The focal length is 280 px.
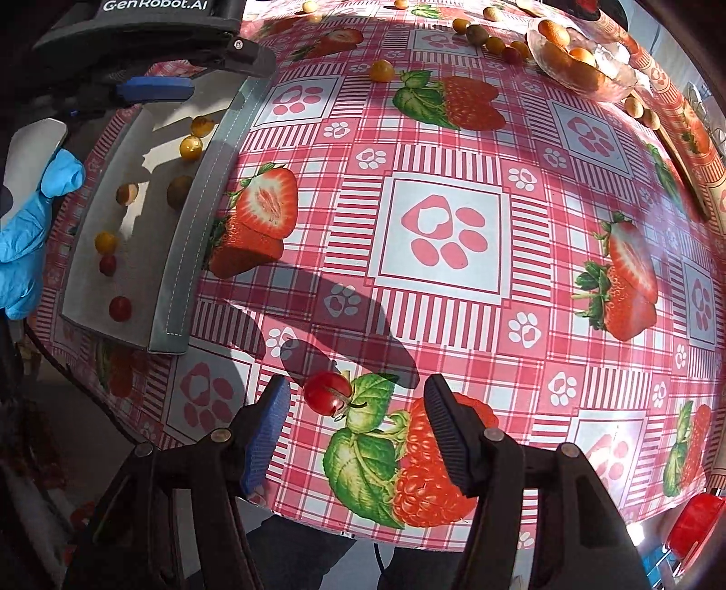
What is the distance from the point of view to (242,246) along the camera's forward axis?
0.168 m

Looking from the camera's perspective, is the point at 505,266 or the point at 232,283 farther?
the point at 232,283

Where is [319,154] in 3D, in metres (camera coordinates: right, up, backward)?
(-0.025, 0.107, -0.169)

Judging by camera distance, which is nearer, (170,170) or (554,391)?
(554,391)

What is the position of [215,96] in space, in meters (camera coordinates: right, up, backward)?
(-0.157, 0.238, -0.214)

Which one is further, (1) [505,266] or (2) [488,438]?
(1) [505,266]

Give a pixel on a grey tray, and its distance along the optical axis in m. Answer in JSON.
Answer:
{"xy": [182, 254], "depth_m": 0.148}

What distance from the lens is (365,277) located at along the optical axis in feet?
0.484

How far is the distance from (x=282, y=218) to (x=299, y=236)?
0.064ft

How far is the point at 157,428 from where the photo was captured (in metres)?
0.153

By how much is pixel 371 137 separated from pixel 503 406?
0.184 m

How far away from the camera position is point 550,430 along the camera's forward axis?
4.44 inches

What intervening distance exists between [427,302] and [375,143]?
0.370 feet

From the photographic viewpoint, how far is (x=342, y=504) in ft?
0.404

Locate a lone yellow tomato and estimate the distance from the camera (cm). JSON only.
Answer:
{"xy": [381, 71], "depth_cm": 16.1}

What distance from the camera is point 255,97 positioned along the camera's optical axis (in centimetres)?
18.2

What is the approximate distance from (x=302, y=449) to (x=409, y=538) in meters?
0.078

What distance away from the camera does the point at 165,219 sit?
0.610ft

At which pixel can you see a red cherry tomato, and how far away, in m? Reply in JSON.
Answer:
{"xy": [328, 393], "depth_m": 0.120}

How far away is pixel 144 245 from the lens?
7.34 inches
